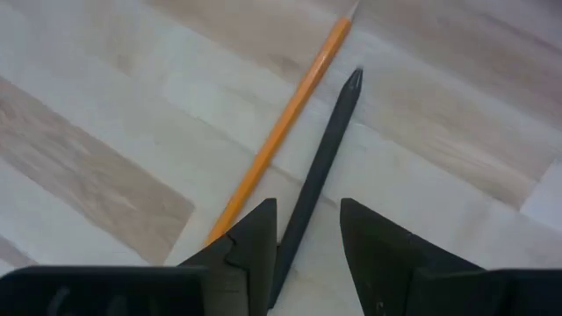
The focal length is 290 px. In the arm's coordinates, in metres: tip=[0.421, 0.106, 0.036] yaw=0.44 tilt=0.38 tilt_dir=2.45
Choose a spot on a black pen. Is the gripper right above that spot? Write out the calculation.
Black pen: at (318, 175)
Spot straight below the gripper: (316, 193)
Offset right in the image ~ 0.001 m
Offset up in the image ~ 0.009 m
Image right, in the arm's axes = (cos(yaw), sin(yaw)) = (cos(0.44), sin(0.44)) = (0.905, 0.426)
Image up, in the arm's axes = (-sin(yaw), cos(yaw)) = (-0.426, 0.905)
Move = offset right * image right + offset up * image up = 0.001 * (0.905, 0.426) + 0.009 * (-0.426, 0.905) = (-0.003, 0.009) m
Goal = tip + move = (0.421, 0.106) + (-0.003, 0.009) = (0.418, 0.115) m
Length of the move = sqrt((-0.003)**2 + 0.009**2) = 0.009 m
Lined up (within 0.02 m)? 0.009 < 0.02, so yes
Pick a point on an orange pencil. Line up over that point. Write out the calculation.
Orange pencil: at (285, 123)
Spot straight below the gripper: (316, 193)
Offset right in the image ~ -0.017 m
Offset up in the image ~ 0.037 m
Image right, in the arm's axes = (cos(yaw), sin(yaw)) = (cos(0.44), sin(0.44)) = (0.905, 0.426)
Image up, in the arm's axes = (-sin(yaw), cos(yaw)) = (-0.426, 0.905)
Move = offset right * image right + offset up * image up = -0.017 * (0.905, 0.426) + 0.037 * (-0.426, 0.905) = (-0.031, 0.026) m
Goal = tip + move = (0.421, 0.106) + (-0.031, 0.026) = (0.390, 0.132) m
Length of the move = sqrt((-0.031)**2 + 0.026**2) = 0.040 m
Already lined up (within 0.02 m)? 0.040 >= 0.02, so no
